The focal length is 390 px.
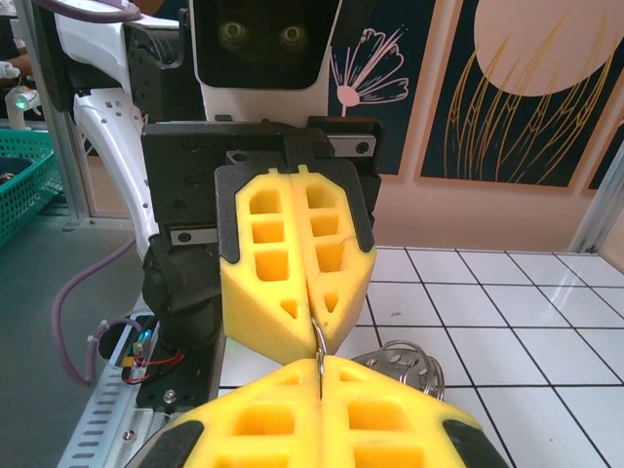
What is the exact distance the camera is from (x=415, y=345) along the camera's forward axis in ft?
1.592

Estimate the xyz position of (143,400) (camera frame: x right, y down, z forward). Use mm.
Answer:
(-173, 167, 394)

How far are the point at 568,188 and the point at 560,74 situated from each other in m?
0.231

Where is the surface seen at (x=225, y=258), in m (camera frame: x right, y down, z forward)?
(-0.026, 0.006, 0.115)

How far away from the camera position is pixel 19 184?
0.592m

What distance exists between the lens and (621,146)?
0.721 metres

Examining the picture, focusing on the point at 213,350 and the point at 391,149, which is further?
the point at 391,149

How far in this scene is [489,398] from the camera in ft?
1.451

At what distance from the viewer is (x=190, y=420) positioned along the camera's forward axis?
0.211ft

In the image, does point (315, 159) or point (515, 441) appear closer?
point (315, 159)

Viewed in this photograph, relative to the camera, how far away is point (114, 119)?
410 millimetres

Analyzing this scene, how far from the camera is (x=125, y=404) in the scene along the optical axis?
39.4 centimetres

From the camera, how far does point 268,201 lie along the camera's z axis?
134 mm

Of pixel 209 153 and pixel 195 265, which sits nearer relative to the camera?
pixel 209 153

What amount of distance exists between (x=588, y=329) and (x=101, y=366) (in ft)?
2.164

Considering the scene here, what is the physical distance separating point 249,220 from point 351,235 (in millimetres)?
34

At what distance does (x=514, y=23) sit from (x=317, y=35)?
0.640m

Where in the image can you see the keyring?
(405, 367)
